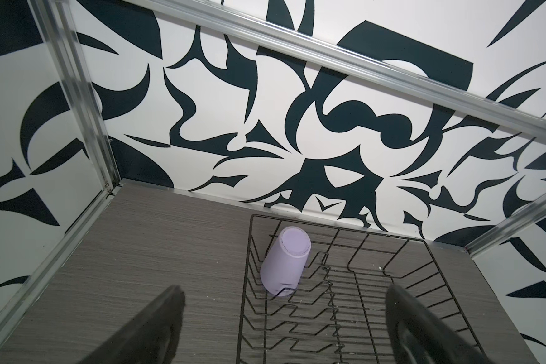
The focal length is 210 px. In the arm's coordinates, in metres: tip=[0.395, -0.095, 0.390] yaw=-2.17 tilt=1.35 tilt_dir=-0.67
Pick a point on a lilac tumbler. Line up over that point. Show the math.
Lilac tumbler: at (281, 269)
Where the gripper would land: below the picture
Error right in the picture ≈ 0.075 m
Error up in the picture ≈ 0.151 m
Picture right, in the arm's axes = (cos(yaw), sin(yaw)) = (cos(-2.17), sin(-2.17)) = (-0.564, -0.826)
Picture up, in the arm's axes = (-sin(yaw), cos(yaw)) = (0.826, -0.564)
Move = error right * picture right + error up * picture up = 0.075 * (-0.564, -0.826) + 0.151 * (0.826, -0.564) = (0.082, -0.147) m
New position = tip + move = (0.395, -0.095) + (0.082, -0.147) = (0.477, -0.242) m
Distance to move = sqrt(0.082^2 + (-0.147)^2) = 0.168 m
Lined up already (within 0.02 m)? 0.168 >= 0.02, so no
